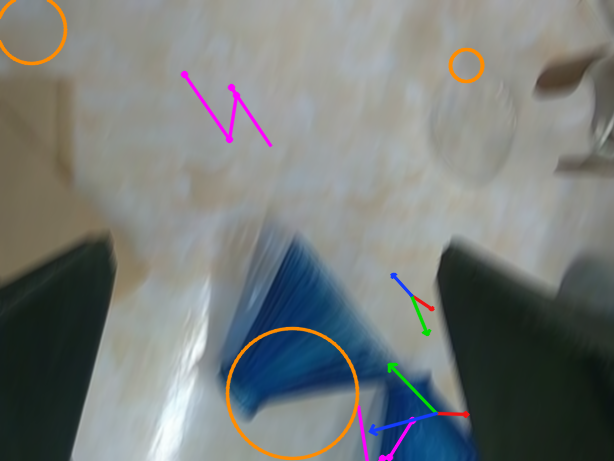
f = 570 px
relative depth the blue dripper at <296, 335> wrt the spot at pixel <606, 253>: -8.8 inches.
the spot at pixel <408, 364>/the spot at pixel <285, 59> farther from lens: The spot at pixel <408, 364>.
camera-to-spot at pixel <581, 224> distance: 19.5 inches.
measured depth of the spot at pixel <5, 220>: 10.3 inches.
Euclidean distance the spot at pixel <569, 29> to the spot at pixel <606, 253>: 7.8 inches.
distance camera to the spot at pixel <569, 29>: 18.7 inches.
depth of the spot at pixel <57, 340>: 4.4 inches.
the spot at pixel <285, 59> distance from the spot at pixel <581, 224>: 12.1 inches.
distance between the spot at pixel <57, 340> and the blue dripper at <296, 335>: 7.4 inches.
